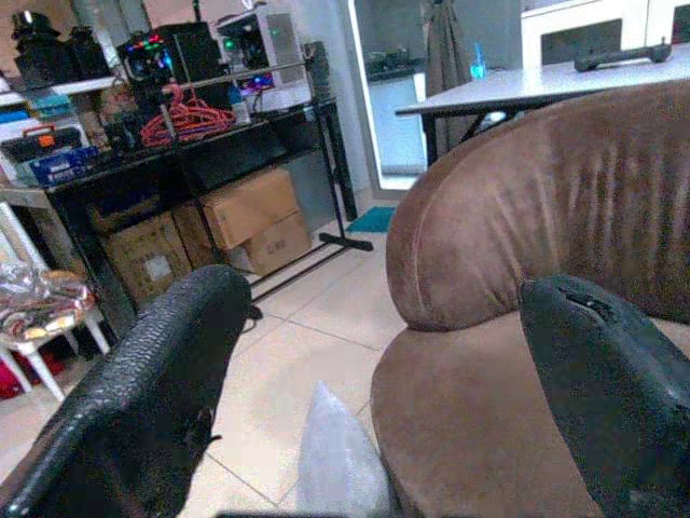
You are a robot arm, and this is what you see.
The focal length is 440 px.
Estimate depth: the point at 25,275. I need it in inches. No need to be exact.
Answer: 56
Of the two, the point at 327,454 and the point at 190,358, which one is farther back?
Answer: point at 327,454
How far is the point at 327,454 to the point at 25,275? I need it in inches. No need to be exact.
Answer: 52
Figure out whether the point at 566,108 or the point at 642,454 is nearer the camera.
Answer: point at 642,454
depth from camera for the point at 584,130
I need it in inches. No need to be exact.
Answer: 30
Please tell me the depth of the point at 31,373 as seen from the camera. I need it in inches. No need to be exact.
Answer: 63
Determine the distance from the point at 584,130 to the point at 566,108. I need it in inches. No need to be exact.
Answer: 3
